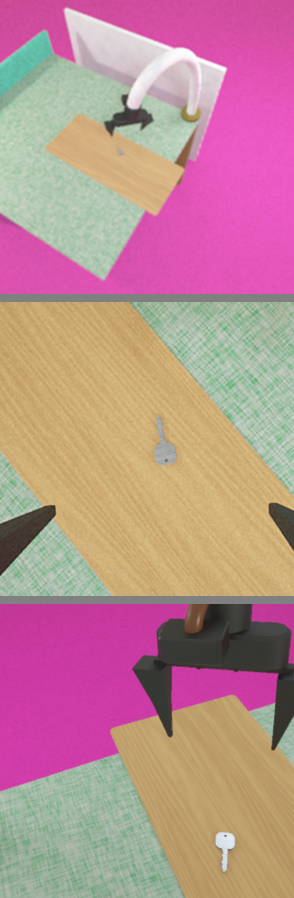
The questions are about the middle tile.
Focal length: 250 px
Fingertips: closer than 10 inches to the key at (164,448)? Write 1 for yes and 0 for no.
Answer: 1
